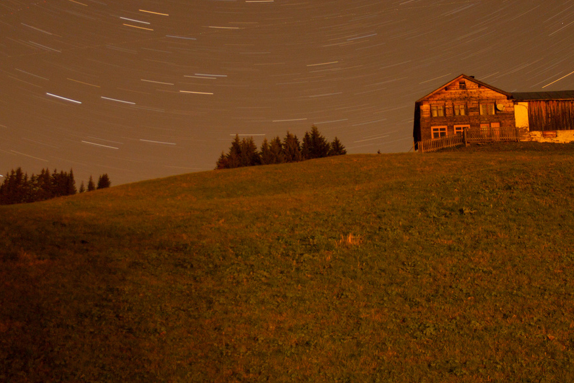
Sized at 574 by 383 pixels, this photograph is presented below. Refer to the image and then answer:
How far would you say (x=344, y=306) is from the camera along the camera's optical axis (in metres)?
18.4

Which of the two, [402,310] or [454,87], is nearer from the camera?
[402,310]

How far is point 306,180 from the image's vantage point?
138 ft

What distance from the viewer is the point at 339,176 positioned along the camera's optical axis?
138 ft

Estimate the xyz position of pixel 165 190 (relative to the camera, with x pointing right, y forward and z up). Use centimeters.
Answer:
(-848, 4391, 18)

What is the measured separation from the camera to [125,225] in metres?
28.4

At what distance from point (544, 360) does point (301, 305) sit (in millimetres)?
7235

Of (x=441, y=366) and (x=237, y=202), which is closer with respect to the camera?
(x=441, y=366)

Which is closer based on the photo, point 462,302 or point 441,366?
point 441,366

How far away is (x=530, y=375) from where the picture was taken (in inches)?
550

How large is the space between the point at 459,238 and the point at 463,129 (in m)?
43.3

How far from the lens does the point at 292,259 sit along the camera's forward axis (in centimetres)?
2293

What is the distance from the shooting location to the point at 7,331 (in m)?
16.2

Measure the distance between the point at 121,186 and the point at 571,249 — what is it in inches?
1406

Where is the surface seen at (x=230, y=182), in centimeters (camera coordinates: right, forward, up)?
(-391, 4393, 67)

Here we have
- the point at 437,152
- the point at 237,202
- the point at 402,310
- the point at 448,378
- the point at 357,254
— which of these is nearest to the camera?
the point at 448,378

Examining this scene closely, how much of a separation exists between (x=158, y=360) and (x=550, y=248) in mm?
14577

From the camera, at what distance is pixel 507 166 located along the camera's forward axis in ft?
115

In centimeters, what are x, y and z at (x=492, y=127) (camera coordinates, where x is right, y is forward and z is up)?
(2259, 6318, 690)

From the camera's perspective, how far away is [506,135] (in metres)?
62.2

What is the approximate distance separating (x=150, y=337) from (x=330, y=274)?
6844 millimetres

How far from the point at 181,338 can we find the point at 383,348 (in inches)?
209

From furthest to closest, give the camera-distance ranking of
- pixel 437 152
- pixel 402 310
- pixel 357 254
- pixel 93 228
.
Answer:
pixel 437 152 → pixel 93 228 → pixel 357 254 → pixel 402 310
